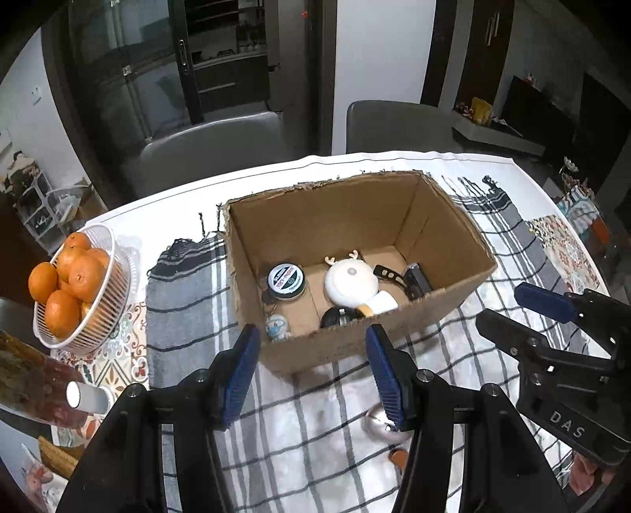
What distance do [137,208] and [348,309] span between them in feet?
1.740

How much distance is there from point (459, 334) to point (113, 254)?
1.766 feet

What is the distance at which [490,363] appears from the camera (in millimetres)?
268

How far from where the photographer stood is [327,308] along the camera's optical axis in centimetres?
31.5

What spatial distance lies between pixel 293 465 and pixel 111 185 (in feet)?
5.906

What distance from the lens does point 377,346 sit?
9.7cm

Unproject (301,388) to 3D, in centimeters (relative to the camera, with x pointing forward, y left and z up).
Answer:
(26.5, 1.3, -14.3)

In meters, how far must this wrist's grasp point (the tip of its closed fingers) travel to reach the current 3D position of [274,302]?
0.192

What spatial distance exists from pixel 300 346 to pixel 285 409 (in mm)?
138

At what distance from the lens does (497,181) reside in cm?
52.8

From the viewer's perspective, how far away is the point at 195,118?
106.5 centimetres

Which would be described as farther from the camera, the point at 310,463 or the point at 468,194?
the point at 468,194

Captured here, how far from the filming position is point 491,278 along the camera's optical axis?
349 mm

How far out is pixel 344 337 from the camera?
17.8 centimetres

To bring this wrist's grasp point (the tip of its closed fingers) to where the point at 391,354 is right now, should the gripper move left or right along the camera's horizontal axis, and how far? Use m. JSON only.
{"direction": "right", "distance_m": 0.032}

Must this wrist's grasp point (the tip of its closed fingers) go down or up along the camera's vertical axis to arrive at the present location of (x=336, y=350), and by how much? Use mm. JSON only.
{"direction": "down", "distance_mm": 40}

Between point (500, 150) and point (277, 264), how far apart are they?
10.435 feet

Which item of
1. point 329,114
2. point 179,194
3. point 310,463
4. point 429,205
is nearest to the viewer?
point 310,463

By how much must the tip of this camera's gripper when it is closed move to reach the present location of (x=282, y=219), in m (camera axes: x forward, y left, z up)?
(0.128, 0.032, 0.088)

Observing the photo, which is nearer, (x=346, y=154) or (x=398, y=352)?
(x=398, y=352)

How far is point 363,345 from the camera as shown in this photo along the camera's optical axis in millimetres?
230

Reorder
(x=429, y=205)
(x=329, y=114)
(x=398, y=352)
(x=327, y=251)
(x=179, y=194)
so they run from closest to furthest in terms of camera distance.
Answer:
1. (x=398, y=352)
2. (x=429, y=205)
3. (x=327, y=251)
4. (x=179, y=194)
5. (x=329, y=114)

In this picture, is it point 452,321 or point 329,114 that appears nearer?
point 452,321

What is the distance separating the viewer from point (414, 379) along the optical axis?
2.88 inches

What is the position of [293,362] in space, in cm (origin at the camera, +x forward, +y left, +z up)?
(21.0, 1.8, -8.5)

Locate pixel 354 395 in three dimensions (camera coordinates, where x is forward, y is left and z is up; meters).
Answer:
(0.260, -0.050, -0.152)

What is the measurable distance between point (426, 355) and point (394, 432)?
0.381 ft
